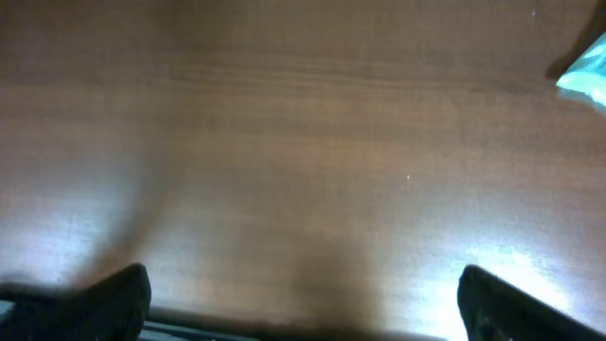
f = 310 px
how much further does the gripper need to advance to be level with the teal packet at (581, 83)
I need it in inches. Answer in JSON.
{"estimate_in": 10.1}

